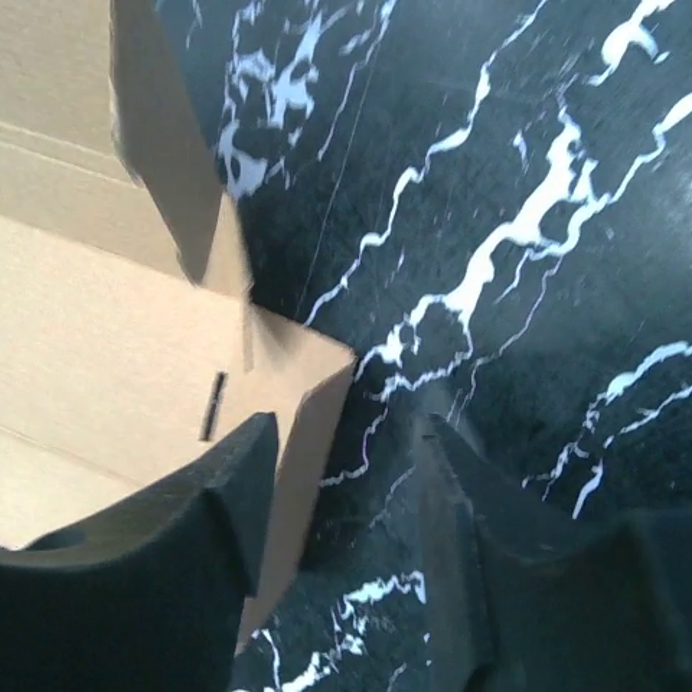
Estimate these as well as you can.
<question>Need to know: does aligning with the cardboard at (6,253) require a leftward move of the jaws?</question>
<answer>yes</answer>
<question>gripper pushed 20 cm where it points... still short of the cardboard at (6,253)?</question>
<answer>no</answer>
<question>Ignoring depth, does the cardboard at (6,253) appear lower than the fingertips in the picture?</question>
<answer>no</answer>
